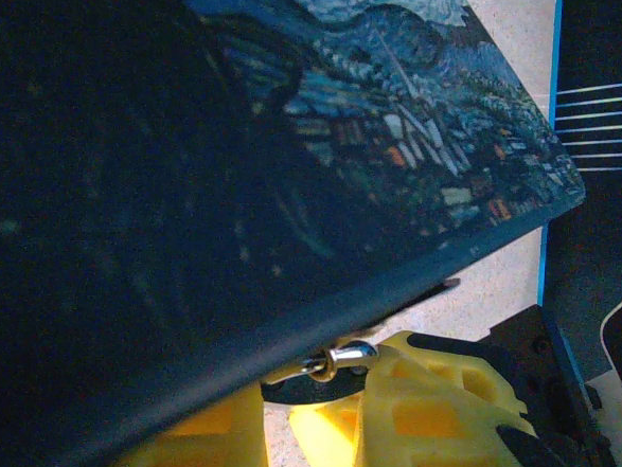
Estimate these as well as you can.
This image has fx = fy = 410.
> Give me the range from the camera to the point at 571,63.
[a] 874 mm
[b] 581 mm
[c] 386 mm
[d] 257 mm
[b]
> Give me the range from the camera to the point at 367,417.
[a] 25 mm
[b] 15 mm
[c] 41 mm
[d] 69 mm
[d]
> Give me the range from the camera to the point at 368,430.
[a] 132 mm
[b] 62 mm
[b]
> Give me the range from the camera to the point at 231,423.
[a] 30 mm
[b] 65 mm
[b]
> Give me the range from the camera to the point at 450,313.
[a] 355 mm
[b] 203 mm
[a]
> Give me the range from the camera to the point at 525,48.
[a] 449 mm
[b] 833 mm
[a]
